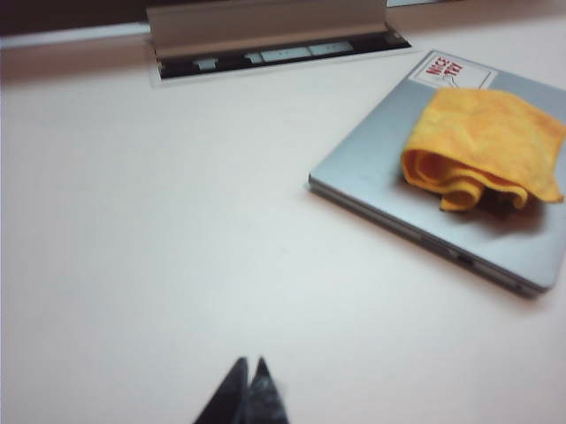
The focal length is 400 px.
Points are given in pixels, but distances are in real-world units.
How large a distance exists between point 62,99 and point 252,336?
1.294 ft

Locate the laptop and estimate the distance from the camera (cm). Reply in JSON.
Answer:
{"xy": [371, 162], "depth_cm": 40.6}

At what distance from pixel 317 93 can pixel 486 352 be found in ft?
1.188

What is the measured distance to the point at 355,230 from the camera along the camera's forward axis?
1.225ft

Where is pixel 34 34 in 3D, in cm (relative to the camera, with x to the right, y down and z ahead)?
(-36.5, -25.5, 57.1)

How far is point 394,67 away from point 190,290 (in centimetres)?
43.1

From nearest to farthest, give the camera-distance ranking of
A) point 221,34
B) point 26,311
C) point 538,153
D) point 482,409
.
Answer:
point 482,409
point 26,311
point 538,153
point 221,34

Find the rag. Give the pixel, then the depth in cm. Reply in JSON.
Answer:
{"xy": [482, 146], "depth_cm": 36.4}

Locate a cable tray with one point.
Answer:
(275, 40)

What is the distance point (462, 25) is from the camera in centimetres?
67.1

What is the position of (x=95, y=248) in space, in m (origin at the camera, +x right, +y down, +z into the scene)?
(-0.169, 0.031, 0.349)

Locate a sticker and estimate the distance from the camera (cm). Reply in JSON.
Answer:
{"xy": [451, 71], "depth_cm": 53.0}

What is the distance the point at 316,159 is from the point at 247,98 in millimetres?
142

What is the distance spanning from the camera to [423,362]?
29.2 centimetres

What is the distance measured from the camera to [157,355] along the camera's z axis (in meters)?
0.289

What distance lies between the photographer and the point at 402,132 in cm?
44.0

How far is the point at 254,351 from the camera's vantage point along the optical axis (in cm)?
29.4

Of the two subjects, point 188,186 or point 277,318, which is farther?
point 188,186

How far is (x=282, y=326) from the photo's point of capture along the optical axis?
1.009 ft

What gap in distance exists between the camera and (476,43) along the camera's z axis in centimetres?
62.9

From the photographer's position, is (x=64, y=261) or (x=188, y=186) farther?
(x=188, y=186)
